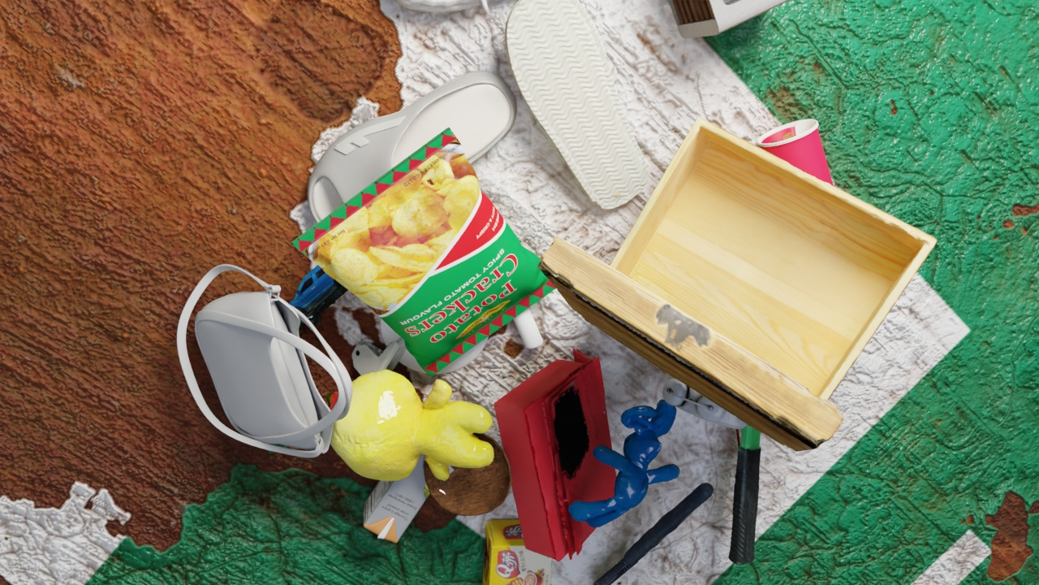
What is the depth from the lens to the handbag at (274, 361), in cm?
79.8
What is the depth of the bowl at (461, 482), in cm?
88.3
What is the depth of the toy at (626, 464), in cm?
84.1
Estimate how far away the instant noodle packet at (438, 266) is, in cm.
81.7
